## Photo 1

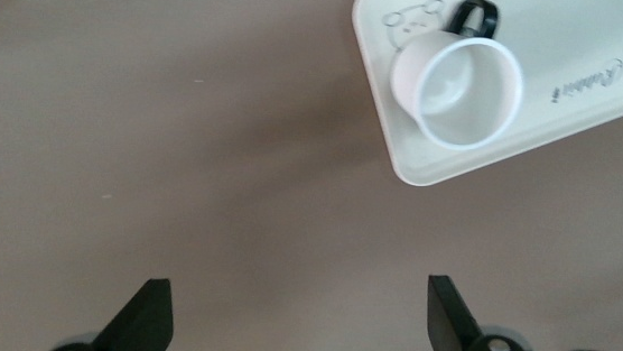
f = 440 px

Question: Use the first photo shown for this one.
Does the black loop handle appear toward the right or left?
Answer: right

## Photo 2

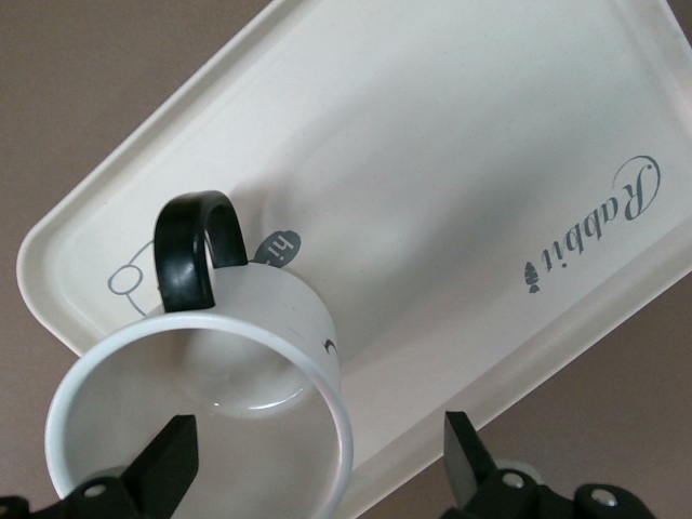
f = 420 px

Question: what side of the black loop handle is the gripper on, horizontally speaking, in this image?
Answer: right

